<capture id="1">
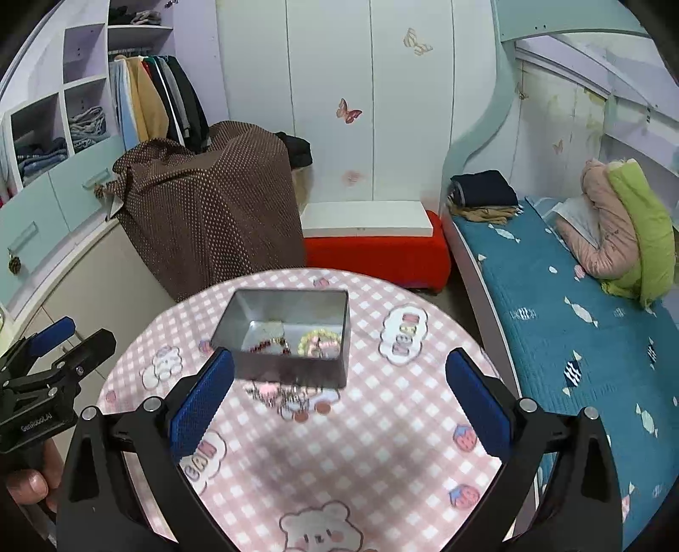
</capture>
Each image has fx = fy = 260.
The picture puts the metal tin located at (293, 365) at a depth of 247 mm.
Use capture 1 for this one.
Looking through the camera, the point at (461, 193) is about 1031 mm away.
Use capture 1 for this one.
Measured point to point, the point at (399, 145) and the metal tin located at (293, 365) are 1233 mm apart.
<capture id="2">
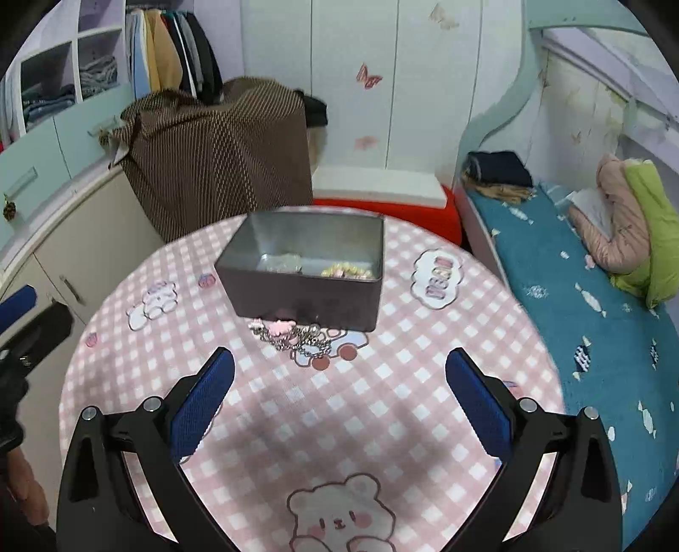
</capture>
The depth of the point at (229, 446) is 159 mm.
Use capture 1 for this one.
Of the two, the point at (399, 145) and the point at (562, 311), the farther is the point at (399, 145).
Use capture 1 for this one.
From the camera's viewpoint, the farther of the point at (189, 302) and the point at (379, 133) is the point at (379, 133).
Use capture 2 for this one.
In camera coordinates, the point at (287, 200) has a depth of 891 mm.
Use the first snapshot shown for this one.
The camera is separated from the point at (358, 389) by 271 mm.
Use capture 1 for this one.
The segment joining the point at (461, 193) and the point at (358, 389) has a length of 1044 mm.
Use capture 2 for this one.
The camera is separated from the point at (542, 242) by 790 mm.
